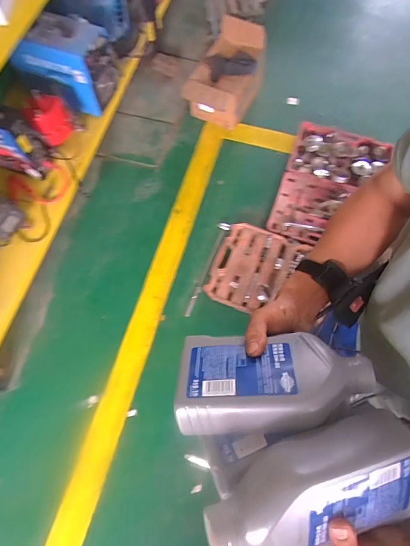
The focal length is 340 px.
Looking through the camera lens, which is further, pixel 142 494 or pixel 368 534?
pixel 142 494

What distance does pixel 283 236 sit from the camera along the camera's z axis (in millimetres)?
1556

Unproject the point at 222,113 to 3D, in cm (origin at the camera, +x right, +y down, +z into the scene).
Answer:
(8.8, -81.9, 172.6)

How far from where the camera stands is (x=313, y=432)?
35.6 centimetres

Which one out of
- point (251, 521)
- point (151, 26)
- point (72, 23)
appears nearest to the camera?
point (251, 521)

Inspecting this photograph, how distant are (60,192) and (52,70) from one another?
0.488 meters

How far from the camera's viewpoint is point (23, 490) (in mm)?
1333

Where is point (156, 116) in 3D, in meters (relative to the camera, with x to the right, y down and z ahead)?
(-0.266, -0.858, 1.838)

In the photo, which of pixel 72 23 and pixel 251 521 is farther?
pixel 72 23

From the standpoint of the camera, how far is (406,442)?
13.41 inches

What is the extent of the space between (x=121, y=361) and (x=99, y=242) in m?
0.564

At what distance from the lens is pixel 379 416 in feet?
1.226

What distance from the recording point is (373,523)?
1.133ft

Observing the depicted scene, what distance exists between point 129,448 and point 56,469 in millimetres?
375

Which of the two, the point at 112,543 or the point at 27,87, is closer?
the point at 112,543

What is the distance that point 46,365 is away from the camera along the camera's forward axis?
1437mm

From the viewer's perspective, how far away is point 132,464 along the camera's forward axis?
1.283 metres

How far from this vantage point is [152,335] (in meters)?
1.436

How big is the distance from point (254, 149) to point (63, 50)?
976mm

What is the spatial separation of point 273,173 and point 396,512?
1.636 meters

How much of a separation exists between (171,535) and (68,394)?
67.7cm

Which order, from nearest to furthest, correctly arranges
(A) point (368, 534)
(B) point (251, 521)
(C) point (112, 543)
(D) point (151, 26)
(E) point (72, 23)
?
(B) point (251, 521) < (A) point (368, 534) < (C) point (112, 543) < (E) point (72, 23) < (D) point (151, 26)

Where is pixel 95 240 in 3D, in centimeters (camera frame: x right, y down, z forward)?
(-50.5, -15.0, 157.3)
